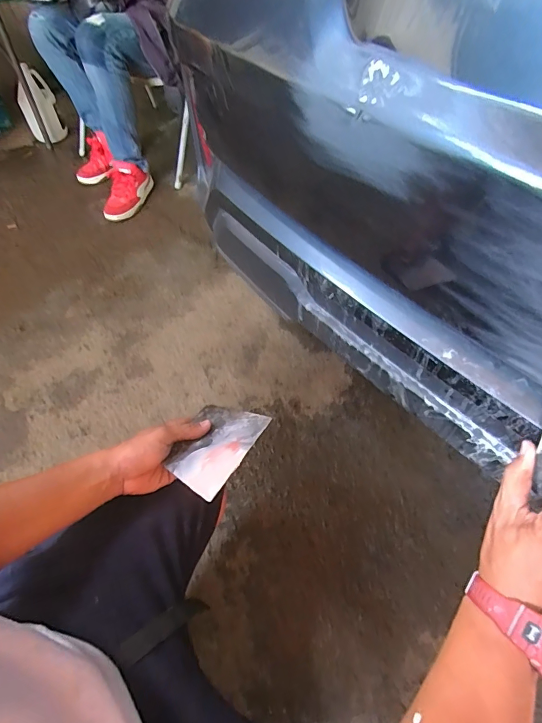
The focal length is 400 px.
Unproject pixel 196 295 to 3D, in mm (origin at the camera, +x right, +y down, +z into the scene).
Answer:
(-234, -209, 1252)

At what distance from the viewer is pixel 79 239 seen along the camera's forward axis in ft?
4.689

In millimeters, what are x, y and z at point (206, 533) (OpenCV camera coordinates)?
(-91, 243, 563)

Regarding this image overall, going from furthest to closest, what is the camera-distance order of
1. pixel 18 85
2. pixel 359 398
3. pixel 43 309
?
pixel 18 85
pixel 43 309
pixel 359 398

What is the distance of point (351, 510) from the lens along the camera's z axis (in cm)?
87.4

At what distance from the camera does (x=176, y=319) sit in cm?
121.1

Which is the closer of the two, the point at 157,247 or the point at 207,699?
the point at 207,699

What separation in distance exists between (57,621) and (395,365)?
48.4 centimetres

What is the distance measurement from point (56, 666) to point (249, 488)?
22.77 inches

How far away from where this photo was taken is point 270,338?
45.30 inches

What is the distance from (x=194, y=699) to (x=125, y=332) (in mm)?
921

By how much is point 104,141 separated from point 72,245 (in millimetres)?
445

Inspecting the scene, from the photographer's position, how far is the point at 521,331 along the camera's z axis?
0.317 metres

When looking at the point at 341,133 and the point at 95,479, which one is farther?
the point at 95,479

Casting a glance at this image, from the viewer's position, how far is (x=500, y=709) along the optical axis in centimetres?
28.0

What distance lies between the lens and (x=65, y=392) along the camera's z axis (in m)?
1.048

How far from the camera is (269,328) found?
117.4cm

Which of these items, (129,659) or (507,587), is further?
(129,659)

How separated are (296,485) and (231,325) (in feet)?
1.645

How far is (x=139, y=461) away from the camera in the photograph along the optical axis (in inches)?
19.34

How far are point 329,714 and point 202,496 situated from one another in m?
0.521

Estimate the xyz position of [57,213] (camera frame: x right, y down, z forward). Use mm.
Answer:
(-784, -544, 1462)

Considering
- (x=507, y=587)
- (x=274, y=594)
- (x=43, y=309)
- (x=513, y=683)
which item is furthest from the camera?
(x=43, y=309)
